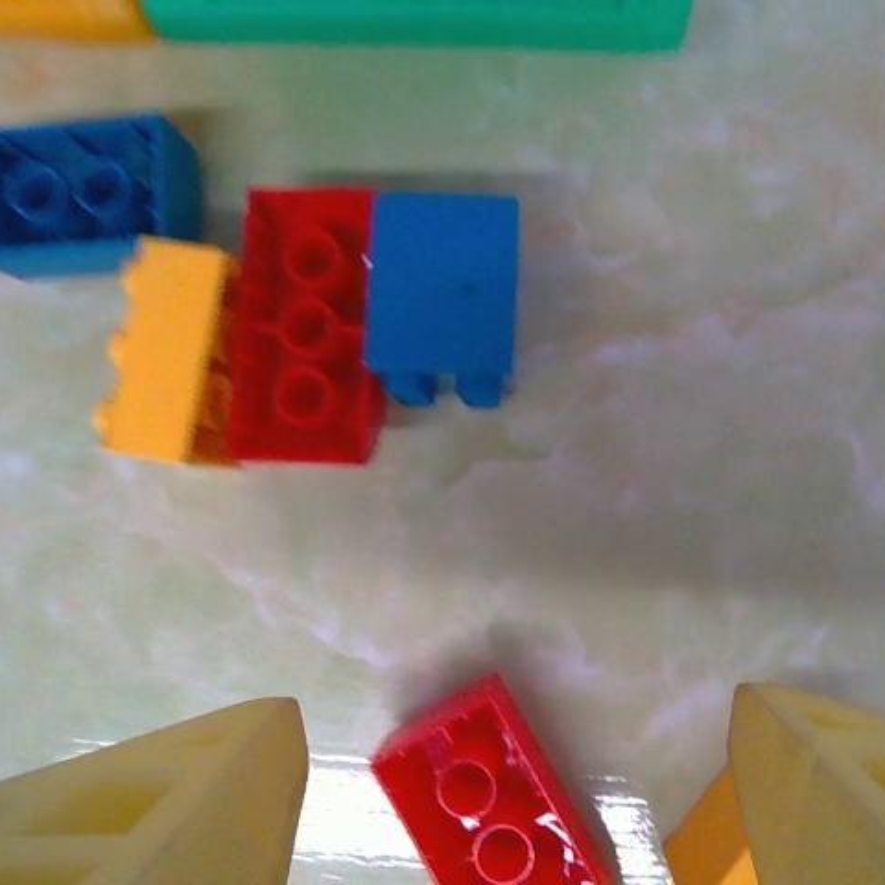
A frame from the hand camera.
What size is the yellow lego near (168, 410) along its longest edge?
roughly 0.048 metres

